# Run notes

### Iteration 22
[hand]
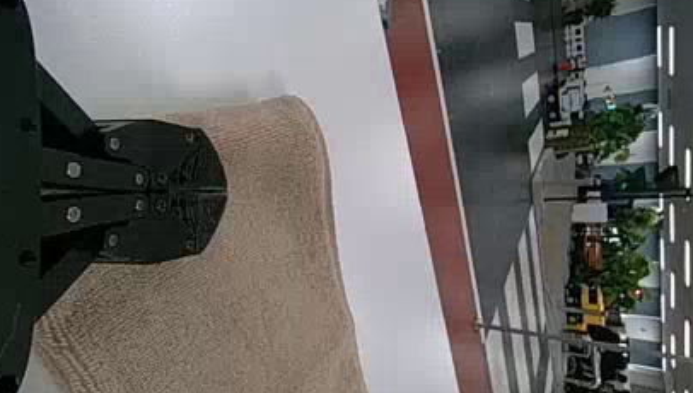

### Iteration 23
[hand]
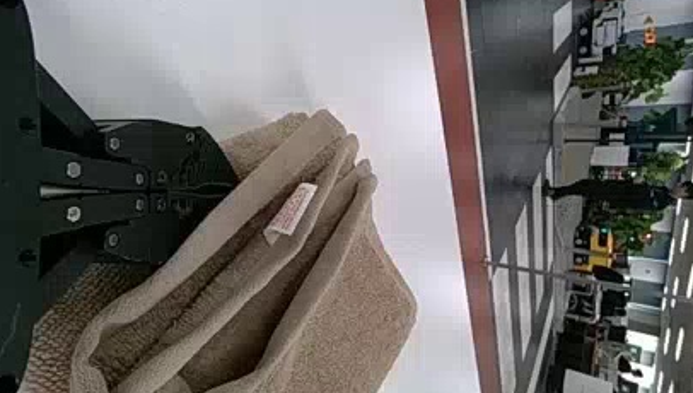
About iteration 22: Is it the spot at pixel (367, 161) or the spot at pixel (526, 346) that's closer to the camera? the spot at pixel (367, 161)
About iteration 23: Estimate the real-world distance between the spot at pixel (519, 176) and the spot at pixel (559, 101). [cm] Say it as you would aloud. two hundred nine centimetres

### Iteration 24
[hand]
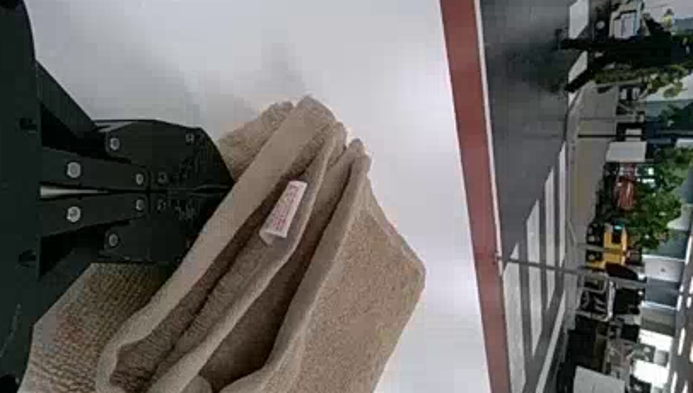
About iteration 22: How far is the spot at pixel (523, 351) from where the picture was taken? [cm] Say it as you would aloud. five hundred five centimetres
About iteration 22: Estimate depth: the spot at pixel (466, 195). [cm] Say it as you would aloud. three hundred thirty-one centimetres
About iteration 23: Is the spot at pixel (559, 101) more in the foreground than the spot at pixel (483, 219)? no
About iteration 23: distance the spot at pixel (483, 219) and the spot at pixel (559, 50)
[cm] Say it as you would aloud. three hundred thirty-two centimetres
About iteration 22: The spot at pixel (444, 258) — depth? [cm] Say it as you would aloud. two hundred seventy-eight centimetres
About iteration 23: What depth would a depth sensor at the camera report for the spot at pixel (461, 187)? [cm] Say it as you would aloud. two hundred fifty-six centimetres
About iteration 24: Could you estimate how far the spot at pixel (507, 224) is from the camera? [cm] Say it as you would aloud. three hundred sixty-seven centimetres
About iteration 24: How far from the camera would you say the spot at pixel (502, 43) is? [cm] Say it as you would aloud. three hundred ten centimetres
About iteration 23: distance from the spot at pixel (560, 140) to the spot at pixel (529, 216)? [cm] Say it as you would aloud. one hundred seventy-eight centimetres
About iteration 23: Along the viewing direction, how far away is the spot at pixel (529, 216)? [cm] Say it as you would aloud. four hundred twenty centimetres
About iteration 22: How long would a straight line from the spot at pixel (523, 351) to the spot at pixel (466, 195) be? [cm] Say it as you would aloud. three hundred seven centimetres
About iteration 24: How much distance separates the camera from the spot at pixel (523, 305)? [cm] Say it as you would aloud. four hundred forty-eight centimetres
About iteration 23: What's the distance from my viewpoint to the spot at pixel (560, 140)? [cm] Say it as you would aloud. five hundred twenty-seven centimetres
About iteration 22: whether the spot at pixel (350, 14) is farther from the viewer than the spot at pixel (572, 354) no
